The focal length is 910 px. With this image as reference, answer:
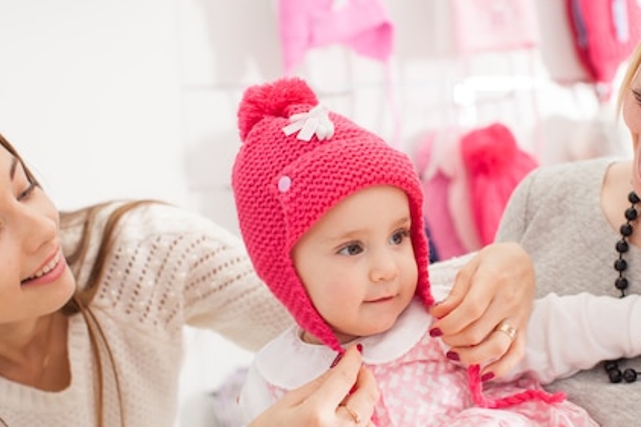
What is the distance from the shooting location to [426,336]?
1.17m

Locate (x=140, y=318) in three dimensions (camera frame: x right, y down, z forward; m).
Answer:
(-0.31, 0.18, 1.56)

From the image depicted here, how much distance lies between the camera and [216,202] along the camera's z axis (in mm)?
2628

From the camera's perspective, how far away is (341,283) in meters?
1.09

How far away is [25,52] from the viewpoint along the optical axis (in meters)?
2.36

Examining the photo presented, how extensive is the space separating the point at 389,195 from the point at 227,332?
0.64 m

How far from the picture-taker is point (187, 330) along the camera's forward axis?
98.6 inches

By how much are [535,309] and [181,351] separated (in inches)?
27.4

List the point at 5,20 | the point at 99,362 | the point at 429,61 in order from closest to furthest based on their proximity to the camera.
the point at 99,362, the point at 5,20, the point at 429,61

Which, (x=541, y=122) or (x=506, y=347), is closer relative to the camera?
(x=506, y=347)

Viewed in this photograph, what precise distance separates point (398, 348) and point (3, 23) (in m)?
1.63

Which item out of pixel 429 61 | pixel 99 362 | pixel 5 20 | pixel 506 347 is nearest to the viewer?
pixel 506 347

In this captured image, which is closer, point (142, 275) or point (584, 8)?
point (142, 275)

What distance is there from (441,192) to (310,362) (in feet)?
5.53

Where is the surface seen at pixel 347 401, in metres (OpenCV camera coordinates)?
(0.03, 0.23, 1.09)

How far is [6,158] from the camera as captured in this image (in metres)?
1.36

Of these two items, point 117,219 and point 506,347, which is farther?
point 117,219

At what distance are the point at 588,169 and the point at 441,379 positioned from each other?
461mm

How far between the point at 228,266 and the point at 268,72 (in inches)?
49.5

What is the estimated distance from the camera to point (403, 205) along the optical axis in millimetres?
1123

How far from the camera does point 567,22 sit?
10.1ft

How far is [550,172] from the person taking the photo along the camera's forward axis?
1.45m

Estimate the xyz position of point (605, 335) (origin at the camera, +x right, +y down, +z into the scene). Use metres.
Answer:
(0.37, 0.16, 1.17)
